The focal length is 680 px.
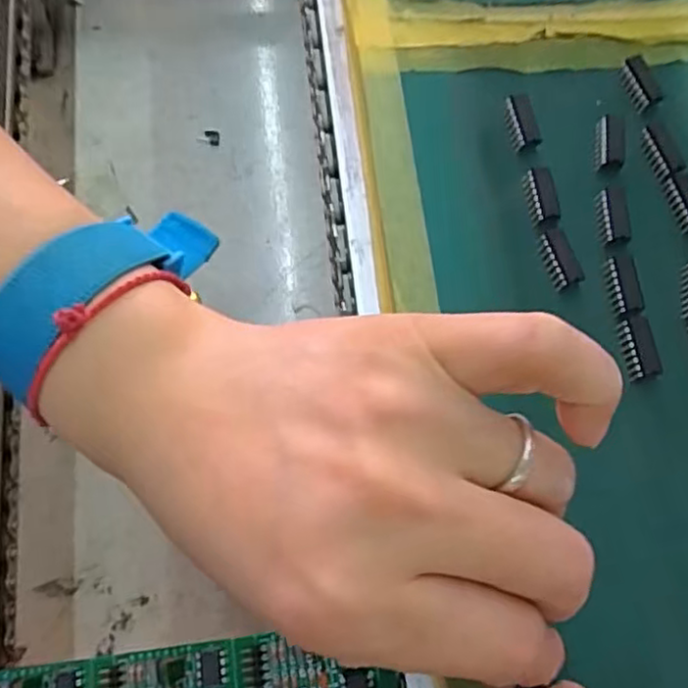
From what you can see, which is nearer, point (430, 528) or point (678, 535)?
point (430, 528)

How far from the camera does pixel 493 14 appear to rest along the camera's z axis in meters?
0.253

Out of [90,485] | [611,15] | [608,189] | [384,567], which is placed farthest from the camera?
[90,485]

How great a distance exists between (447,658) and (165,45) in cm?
38.5

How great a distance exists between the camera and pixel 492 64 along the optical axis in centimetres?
24.9

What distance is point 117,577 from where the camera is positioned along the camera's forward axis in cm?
29.5

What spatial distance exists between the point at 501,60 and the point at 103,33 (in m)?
0.258

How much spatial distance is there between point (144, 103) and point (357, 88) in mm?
188

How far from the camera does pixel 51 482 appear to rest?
12.26 inches

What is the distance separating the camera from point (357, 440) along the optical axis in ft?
0.431

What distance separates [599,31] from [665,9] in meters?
0.029

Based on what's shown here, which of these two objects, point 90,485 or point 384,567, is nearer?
point 384,567

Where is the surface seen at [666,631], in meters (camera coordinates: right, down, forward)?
(0.096, 0.086, 0.198)

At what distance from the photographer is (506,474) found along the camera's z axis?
0.141 meters

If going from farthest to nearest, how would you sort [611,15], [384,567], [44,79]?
[44,79] > [611,15] > [384,567]

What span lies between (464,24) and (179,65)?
0.680 feet

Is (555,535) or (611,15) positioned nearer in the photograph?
(555,535)

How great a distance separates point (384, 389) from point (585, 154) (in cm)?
14.6

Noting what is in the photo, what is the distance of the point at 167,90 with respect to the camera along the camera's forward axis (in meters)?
0.389

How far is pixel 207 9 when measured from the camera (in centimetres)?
41.9

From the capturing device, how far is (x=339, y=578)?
121 mm

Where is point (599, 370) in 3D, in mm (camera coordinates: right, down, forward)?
(51, 5, 136)

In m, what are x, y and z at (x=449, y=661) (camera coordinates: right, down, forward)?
(0.021, 0.062, 0.130)
